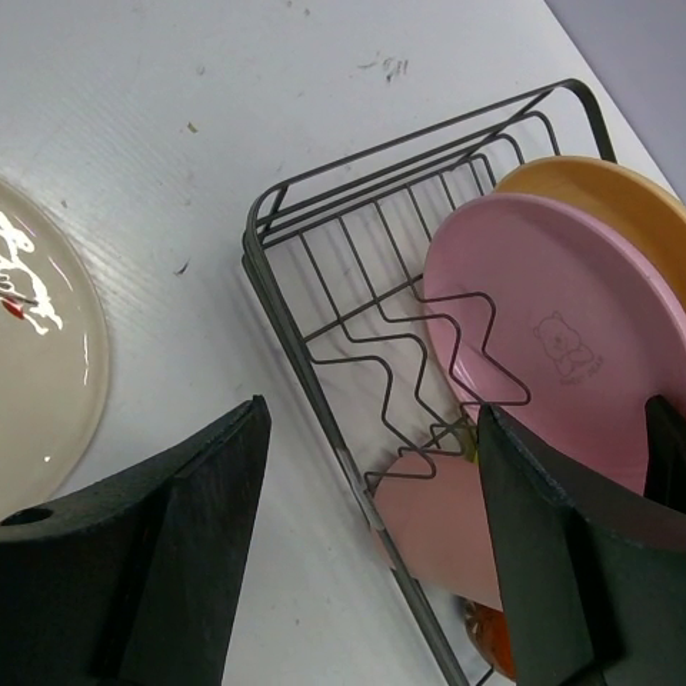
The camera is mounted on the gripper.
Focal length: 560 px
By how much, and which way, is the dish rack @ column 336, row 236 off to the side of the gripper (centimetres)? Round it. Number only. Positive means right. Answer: -4
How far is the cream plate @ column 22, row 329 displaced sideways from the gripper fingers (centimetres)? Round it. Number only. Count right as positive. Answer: -19
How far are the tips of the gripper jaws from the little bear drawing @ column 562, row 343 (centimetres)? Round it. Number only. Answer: 20
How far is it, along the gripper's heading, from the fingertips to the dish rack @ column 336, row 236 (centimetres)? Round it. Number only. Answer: 22
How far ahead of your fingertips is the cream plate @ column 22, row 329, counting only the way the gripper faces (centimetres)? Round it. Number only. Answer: 11
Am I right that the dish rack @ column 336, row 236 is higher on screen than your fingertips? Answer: yes
